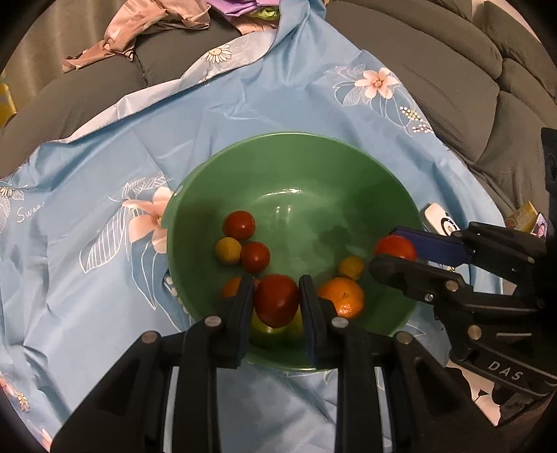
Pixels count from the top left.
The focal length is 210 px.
- Where along the depth axis is the point at column 276, row 323, counting from the camera?
[a] 22.1 cm
[b] 10.7 cm
- b
- The point at column 436, row 283 or the point at column 365, row 292, farther from camera?
[a] the point at column 365, row 292
[b] the point at column 436, row 283
- a
- Say which is nearer to the lens: the point at column 314, row 246 or the point at column 398, row 170.
[a] the point at column 314, row 246
[b] the point at column 398, row 170
- a
